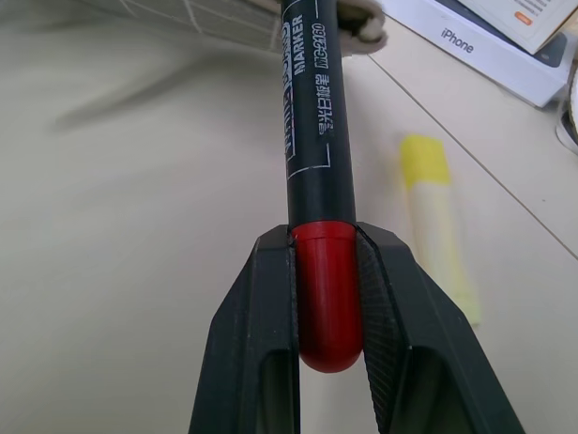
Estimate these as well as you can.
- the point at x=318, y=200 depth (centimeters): 9.0
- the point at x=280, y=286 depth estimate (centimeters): 6.7
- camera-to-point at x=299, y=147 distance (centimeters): 9.5
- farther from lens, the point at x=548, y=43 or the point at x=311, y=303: point at x=548, y=43
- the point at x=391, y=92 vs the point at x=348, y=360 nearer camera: point at x=348, y=360
